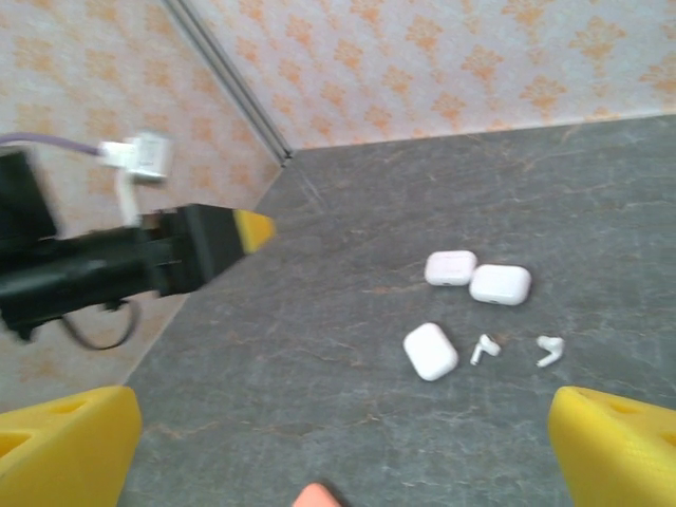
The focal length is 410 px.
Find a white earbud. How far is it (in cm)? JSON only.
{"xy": [552, 343], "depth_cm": 37.5}
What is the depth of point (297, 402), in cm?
48.2
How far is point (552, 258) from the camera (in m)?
0.446
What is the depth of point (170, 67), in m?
0.772
